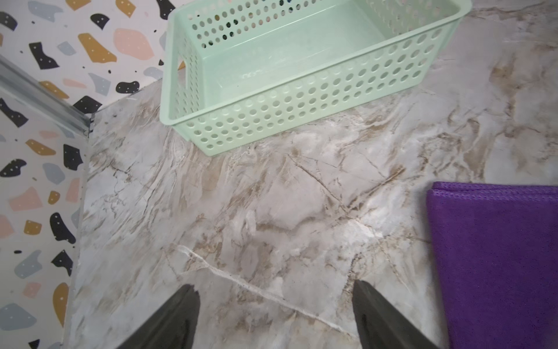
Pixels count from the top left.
- Estimate the straight-line distance from the gripper tips to the purple dishcloth located at 493,224.
- about 214 mm
